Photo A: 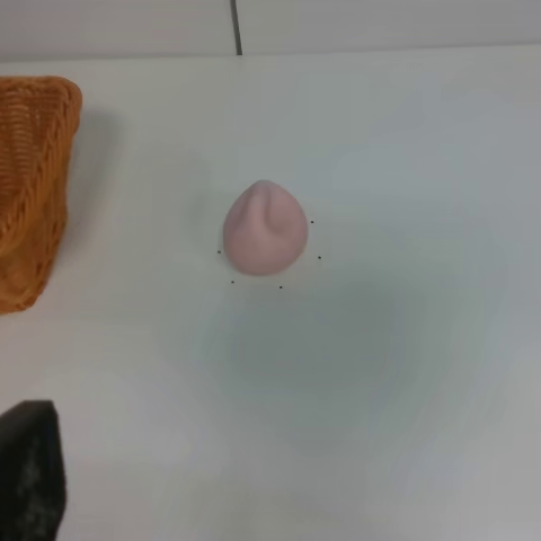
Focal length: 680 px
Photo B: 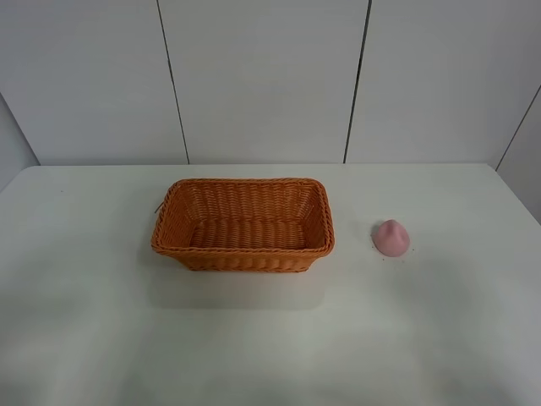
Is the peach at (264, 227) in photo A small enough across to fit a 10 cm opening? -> yes
